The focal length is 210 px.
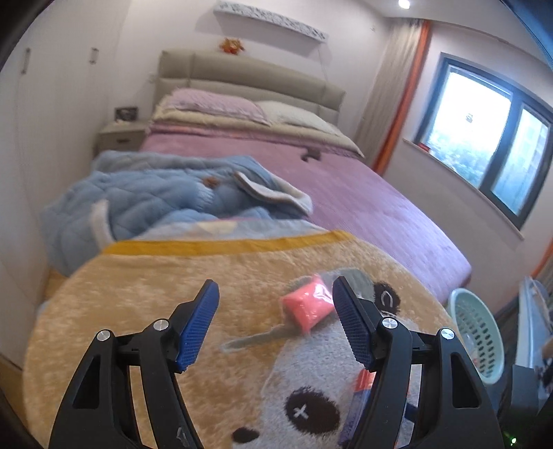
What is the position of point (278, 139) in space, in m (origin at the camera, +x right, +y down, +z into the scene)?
(0.009, -0.622, 1.394)

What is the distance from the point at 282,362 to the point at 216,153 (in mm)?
1001

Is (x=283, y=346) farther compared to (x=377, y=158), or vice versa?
(x=377, y=158)

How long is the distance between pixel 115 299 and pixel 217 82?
1.85 metres

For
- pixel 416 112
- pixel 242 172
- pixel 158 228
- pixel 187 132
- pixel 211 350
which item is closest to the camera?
pixel 211 350

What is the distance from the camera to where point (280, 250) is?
0.898 ft

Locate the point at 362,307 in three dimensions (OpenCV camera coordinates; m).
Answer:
(0.038, 0.035, 0.086)

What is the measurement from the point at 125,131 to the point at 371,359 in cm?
190.2

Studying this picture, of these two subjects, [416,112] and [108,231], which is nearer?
[108,231]

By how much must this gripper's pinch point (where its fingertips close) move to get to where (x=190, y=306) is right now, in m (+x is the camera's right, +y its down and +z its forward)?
(-0.039, 0.000, -0.045)

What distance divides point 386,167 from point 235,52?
1975mm

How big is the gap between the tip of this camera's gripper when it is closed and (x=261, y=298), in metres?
0.09

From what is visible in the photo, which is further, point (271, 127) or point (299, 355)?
point (271, 127)

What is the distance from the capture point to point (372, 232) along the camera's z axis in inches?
30.92

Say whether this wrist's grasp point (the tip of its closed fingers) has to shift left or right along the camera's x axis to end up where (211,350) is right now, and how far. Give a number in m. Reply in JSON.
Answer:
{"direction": "left", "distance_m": 0.057}

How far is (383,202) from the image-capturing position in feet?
3.63

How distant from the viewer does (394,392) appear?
1.61 inches

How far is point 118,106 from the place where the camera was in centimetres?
131.6

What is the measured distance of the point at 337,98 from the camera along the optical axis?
1.95 meters

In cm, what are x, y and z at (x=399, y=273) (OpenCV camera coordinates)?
(19.6, 7.2, 29.7)

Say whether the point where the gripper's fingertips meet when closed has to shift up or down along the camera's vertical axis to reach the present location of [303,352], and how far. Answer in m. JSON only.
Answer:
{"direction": "down", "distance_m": 0.083}

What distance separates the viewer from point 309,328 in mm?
184

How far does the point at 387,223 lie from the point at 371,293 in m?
0.77

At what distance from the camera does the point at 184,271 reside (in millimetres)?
207

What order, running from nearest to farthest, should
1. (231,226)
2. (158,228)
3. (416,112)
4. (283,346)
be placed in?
(283,346), (158,228), (231,226), (416,112)

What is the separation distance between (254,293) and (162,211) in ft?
0.84

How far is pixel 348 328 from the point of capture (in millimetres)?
89
